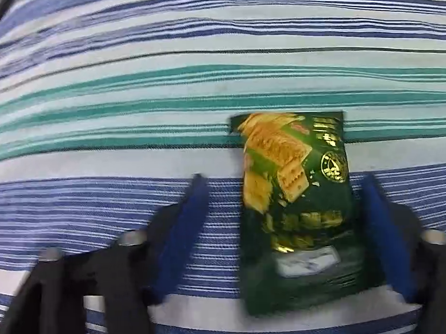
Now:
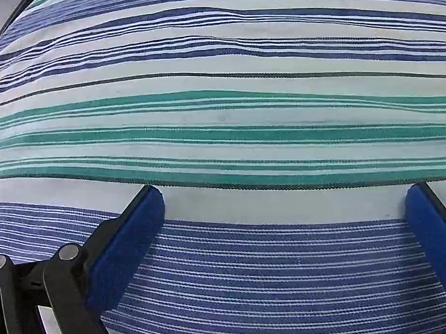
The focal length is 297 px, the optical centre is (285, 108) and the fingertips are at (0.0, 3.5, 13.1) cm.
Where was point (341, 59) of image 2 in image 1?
[326, 36]
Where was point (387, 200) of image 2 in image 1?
[371, 154]
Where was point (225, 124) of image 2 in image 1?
[226, 93]
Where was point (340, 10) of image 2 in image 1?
out of view
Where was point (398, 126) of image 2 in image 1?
[378, 92]
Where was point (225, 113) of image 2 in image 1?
[225, 83]
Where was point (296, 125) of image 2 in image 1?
[289, 92]
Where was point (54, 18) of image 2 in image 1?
[51, 6]
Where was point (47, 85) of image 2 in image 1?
[52, 68]
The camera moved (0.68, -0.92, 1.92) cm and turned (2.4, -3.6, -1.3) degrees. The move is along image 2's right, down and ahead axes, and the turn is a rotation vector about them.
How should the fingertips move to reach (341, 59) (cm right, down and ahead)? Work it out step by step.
In image 1: (326, 36)
Lens distortion: small
With the camera's turn undone = (326, 36) rotated by (-2.4, 3.6, 1.3) degrees = (346, 50)
Shift in y = 50 - 59 = -9 px, too small to triangulate
Estimated depth: about 15.7 cm
Right of the camera = (x - centre x) * depth / focal length = (341 - 285) * 15.7 / 297 = 3.0 cm
Down from the camera = (y - centre y) * depth / focal length = (59 - 108) * 15.7 / 297 = -2.6 cm
From the fingertips = (right, down, depth) - fingertips = (3.0, -2.6, 15.7) - (0.0, 3.5, 13.1) = (3.0, -6.1, 2.6) cm
Between the fingers? no
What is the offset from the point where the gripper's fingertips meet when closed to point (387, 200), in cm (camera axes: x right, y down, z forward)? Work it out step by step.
In image 1: (371, 154)
Lens distortion: too large to triangulate
Estimated depth: about 11.2 cm
Right of the camera: about 4.2 cm
Down from the camera: about 3.7 cm
From the fingertips = (right, down, depth) - fingertips = (4.2, 3.7, 11.2) - (0.0, 3.5, 13.1) = (4.2, 0.2, -1.9) cm
Between the fingers? maybe
